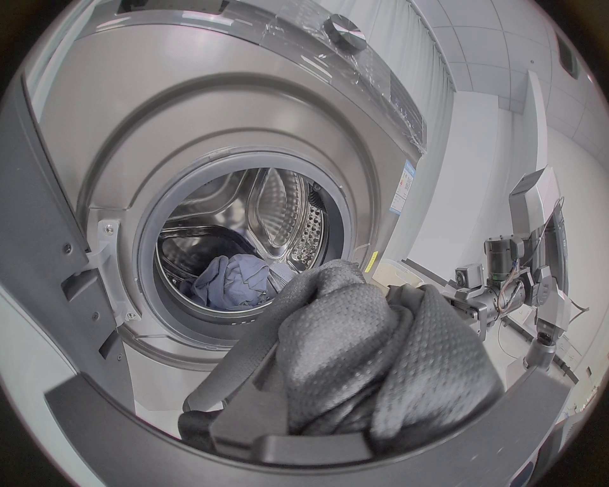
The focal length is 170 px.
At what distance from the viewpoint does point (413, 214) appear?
1.75 metres

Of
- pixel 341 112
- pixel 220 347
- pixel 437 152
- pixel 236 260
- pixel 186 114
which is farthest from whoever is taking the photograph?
pixel 437 152

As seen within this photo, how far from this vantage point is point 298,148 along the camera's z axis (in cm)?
17.4

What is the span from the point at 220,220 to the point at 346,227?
0.34 metres

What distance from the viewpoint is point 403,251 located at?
6.870 feet

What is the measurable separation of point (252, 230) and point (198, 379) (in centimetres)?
40.5

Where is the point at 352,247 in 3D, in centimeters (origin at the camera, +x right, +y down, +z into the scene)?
(9.1, 0.9, 30.1)

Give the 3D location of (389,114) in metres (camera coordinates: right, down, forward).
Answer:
(0.132, -0.199, 0.198)

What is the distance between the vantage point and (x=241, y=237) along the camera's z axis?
478mm

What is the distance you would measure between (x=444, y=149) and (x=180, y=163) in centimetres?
284.0

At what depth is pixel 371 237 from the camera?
0.32m

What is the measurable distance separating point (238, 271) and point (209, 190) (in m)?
0.22

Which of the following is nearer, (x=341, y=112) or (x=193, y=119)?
(x=193, y=119)

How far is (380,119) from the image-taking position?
19.6 cm

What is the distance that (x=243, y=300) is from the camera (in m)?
0.37

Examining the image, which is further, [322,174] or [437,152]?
[437,152]

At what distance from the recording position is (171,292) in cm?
21.0

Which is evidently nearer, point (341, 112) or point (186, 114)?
point (186, 114)

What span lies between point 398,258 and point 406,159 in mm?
2169

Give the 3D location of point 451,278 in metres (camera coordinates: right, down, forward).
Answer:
(2.024, 0.492, 1.753)

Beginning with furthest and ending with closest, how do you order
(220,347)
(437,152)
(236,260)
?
(437,152) → (236,260) → (220,347)

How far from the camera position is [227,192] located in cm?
39.5

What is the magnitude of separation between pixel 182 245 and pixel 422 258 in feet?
8.70
